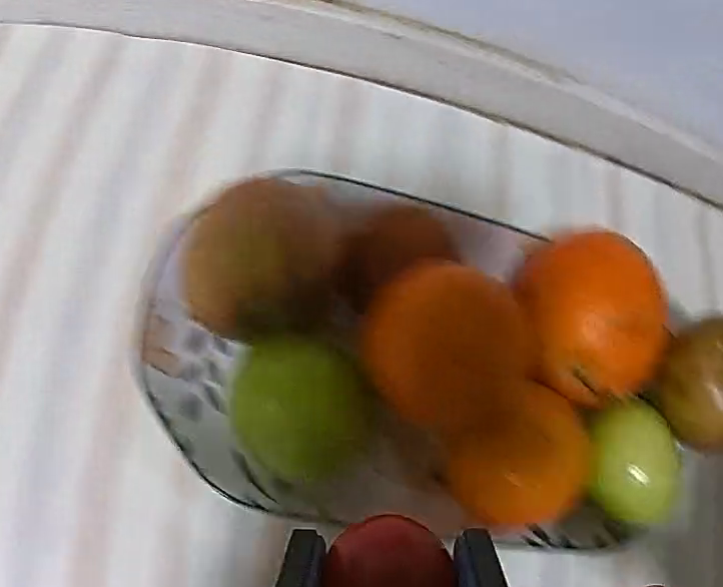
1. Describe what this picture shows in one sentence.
A gripper holds a dark red, round object near a dish of orange, green and brownish fruit on a pale striped surface.
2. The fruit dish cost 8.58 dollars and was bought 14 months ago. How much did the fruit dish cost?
The fruit dish cost 8.58 dollars.
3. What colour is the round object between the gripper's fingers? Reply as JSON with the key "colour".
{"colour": "dark red"}
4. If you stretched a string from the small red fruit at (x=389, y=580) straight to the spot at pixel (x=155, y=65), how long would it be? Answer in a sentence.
It comes to 31.3 centimetres.
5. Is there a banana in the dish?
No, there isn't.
